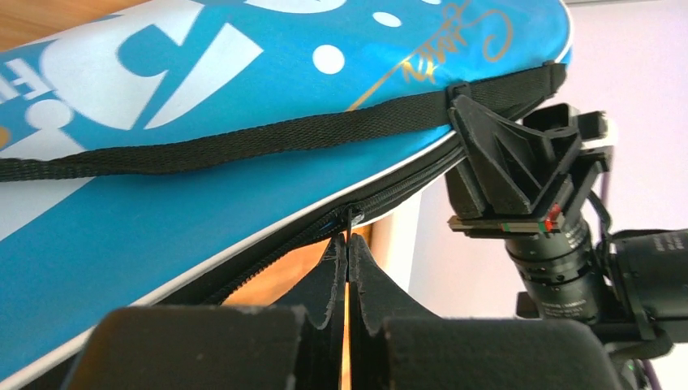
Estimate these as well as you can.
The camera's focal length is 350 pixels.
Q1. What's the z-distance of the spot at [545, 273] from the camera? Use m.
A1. 0.255

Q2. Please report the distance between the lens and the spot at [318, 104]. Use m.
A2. 0.170

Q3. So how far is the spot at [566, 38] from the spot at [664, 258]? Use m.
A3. 0.181

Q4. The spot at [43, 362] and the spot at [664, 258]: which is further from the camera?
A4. spot at [664, 258]

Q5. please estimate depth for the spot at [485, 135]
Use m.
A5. 0.211

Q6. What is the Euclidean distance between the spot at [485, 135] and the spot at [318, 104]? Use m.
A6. 0.106

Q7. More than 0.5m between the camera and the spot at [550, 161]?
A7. no

